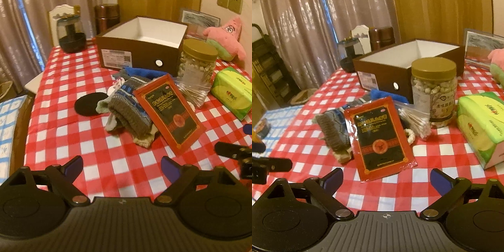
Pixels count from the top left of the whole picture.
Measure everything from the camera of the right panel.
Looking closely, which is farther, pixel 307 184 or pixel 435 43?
pixel 435 43

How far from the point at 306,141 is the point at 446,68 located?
376 mm

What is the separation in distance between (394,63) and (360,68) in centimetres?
18.8

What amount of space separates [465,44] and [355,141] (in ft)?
2.058

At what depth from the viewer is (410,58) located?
0.619 meters

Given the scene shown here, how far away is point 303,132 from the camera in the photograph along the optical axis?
0.407 metres

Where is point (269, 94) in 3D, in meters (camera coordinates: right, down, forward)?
(-1.493, -0.451, 1.628)

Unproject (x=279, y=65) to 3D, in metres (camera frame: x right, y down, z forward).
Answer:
(-1.517, -0.951, 1.800)

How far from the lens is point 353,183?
25.9 centimetres

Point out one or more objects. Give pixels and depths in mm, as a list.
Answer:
- red packet (380, 138): 290 mm

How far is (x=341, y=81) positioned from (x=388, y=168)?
19.13 inches

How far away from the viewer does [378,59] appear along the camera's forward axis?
52.1 cm

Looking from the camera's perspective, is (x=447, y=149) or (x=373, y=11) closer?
(x=447, y=149)

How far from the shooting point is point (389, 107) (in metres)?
0.316

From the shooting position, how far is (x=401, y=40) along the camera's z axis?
0.668 metres

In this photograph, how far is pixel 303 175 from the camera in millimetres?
291

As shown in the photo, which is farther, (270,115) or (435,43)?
(270,115)

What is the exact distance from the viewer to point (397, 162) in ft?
0.875
